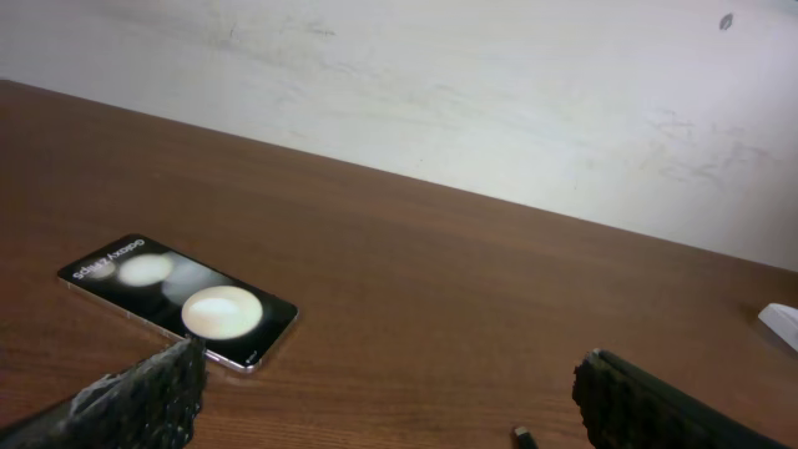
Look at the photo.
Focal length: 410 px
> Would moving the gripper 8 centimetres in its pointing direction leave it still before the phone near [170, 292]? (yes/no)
yes
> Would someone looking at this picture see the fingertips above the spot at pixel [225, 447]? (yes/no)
yes
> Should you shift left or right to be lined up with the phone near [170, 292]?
left
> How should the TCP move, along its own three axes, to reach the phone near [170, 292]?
17.2 centimetres to the left, then 10.6 centimetres down, then 17.8 centimetres forward
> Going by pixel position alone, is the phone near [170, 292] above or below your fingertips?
above
